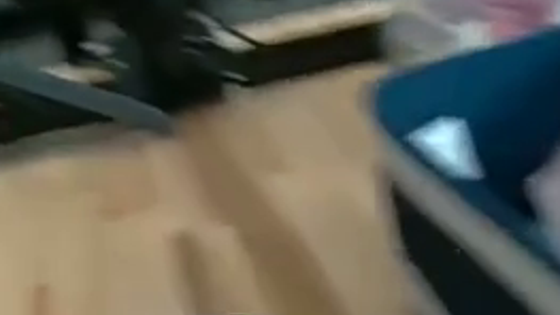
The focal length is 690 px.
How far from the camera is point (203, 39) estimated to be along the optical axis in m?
0.734

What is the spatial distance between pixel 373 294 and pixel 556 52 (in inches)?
6.52

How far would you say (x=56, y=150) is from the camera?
0.638 metres

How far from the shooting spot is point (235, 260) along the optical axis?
46.3cm

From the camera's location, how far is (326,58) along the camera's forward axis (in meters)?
0.729

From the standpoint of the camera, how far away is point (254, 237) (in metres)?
0.483

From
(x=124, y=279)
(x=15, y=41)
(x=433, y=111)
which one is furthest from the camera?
(x=15, y=41)

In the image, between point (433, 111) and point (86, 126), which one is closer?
point (433, 111)

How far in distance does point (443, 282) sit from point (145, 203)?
27.2cm

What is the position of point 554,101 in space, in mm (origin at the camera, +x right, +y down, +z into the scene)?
(147, -29, 410)

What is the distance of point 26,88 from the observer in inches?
23.75

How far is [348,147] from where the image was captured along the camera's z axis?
586 millimetres

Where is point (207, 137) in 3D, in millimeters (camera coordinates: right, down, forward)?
(-67, -18, 627)

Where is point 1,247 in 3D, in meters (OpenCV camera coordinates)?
(-0.212, 0.068, 0.499)

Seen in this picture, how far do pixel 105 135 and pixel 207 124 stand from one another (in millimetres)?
100

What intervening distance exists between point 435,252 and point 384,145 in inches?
2.15

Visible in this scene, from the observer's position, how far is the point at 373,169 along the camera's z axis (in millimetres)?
551

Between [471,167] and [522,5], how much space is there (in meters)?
0.197

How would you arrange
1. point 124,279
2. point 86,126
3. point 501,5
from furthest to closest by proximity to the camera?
point 86,126 → point 501,5 → point 124,279

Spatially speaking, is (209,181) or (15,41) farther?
(15,41)

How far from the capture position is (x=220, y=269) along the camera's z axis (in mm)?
454

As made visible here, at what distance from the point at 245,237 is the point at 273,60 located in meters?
0.288
